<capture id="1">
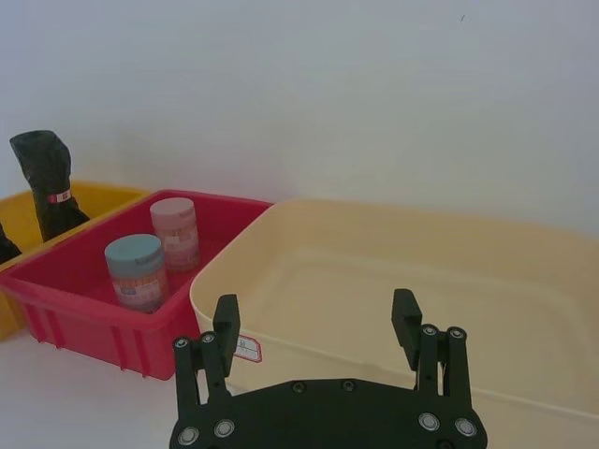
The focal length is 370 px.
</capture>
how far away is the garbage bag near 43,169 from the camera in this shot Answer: I'd estimate 409 mm.
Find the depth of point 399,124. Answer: 407 mm, roughly.
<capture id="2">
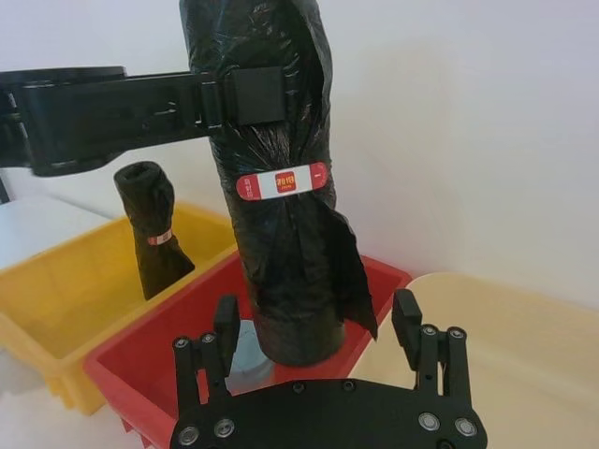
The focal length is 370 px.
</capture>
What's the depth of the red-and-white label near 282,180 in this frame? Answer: The red-and-white label near 282,180 sits about 151 mm away.
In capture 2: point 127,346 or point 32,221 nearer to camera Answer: Point 127,346 is the nearer one.
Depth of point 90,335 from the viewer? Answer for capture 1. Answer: I'd estimate 308 mm.
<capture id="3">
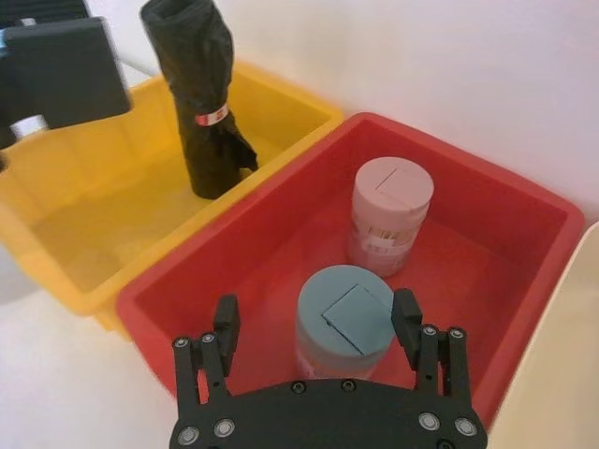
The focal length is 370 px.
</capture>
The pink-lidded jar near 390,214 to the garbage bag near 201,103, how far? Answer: Somewhere around 147 mm.
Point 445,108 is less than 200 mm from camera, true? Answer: no
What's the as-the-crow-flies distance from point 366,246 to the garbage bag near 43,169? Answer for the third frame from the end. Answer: Estimated: 386 mm.
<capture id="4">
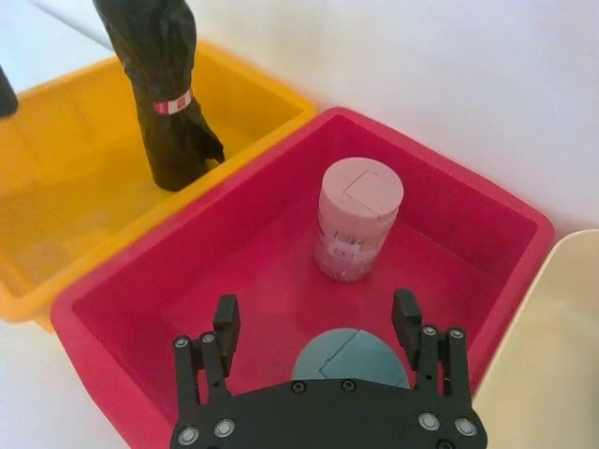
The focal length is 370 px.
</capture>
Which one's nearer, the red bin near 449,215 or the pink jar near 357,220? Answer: Going with the pink jar.
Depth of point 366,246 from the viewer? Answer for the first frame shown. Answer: 463 mm or so.
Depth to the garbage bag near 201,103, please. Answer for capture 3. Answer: Maybe 252 mm.
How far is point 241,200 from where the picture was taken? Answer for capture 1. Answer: Point 241,200 sits about 479 mm away.
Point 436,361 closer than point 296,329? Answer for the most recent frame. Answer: yes
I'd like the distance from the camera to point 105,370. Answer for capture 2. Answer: The camera is 262 mm from point 105,370.
